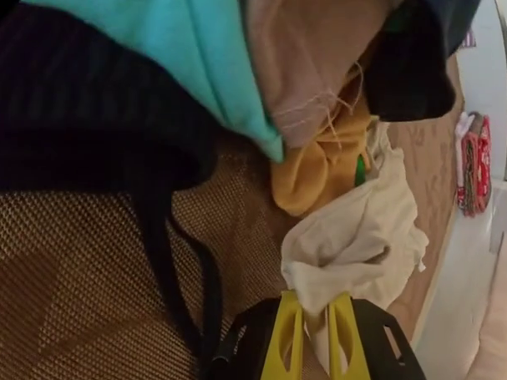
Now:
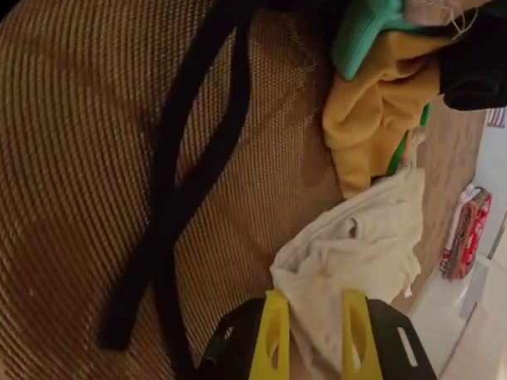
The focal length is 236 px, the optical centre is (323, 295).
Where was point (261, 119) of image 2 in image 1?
[225, 248]
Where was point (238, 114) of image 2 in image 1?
[208, 264]
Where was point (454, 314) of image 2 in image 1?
[484, 250]
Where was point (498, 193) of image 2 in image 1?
[493, 112]
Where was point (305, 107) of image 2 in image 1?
[255, 206]
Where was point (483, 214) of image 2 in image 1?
[484, 142]
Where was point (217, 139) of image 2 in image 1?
[205, 291]
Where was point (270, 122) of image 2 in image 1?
[234, 244]
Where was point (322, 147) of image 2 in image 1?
[287, 220]
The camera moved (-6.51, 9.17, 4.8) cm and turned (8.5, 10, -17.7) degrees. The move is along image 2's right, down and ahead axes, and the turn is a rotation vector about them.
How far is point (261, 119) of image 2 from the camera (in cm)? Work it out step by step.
Same point in image 1: (225, 248)
Lens distortion: too large to triangulate
Depth ≈ 15.0 cm
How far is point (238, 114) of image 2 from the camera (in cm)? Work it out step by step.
Same point in image 1: (208, 264)
Lens distortion: too large to triangulate
Depth ≈ 12.9 cm
